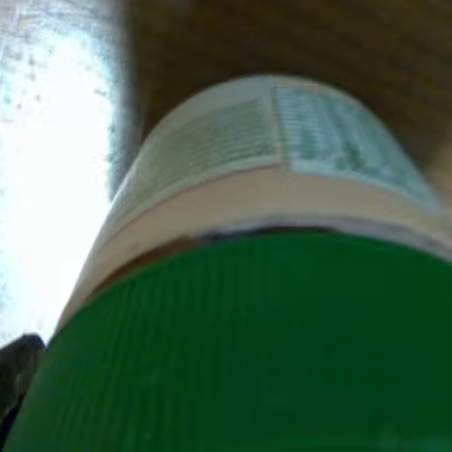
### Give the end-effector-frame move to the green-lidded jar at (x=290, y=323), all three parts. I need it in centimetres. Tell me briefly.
Roughly 0.3 centimeters right, 4.0 centimeters up and 3.4 centimeters back.

